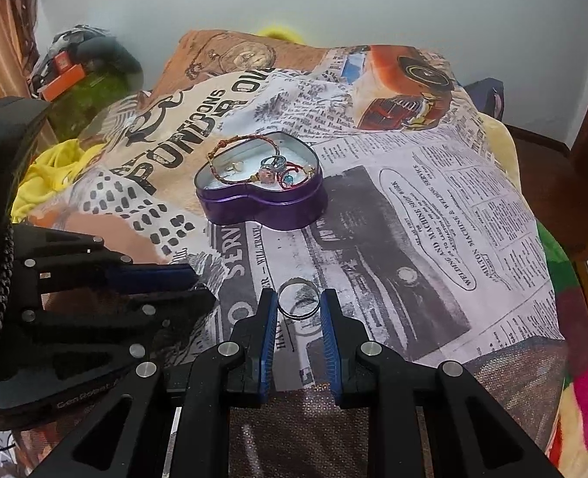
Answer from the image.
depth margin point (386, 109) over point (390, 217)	123 mm
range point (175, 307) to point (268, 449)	86 mm
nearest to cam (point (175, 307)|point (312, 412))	point (312, 412)
